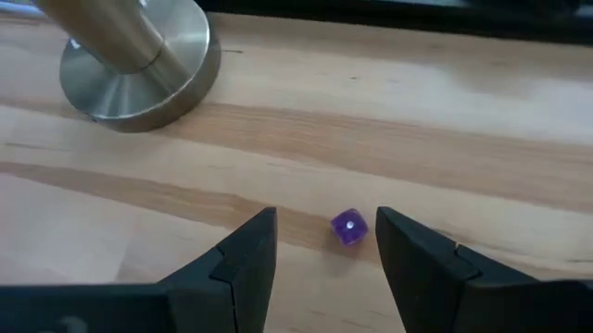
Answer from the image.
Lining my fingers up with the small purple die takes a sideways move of 11 millimetres to the right.
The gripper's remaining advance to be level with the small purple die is 29 millimetres.
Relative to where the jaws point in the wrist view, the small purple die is 21 millimetres down.
